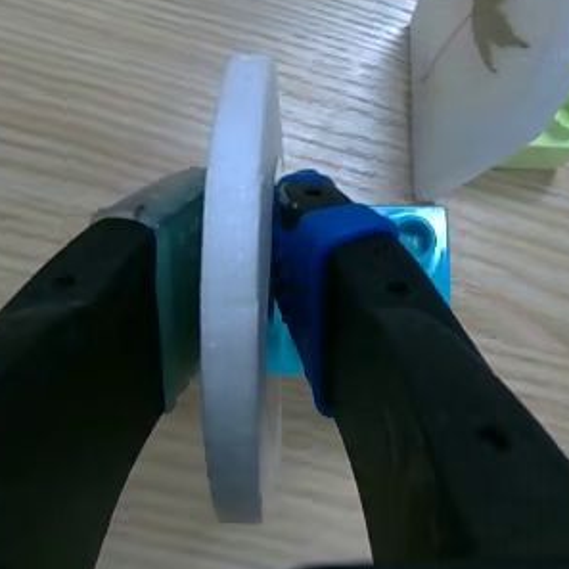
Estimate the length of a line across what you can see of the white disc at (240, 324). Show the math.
True span ≈ 6.5 cm
Edges: (239, 520), (242, 56)
Span in pixels = √((242 - 239)² + (520 - 56)²) = 464 px
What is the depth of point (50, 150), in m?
0.187
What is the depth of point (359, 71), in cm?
20.3
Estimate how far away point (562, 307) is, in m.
0.194
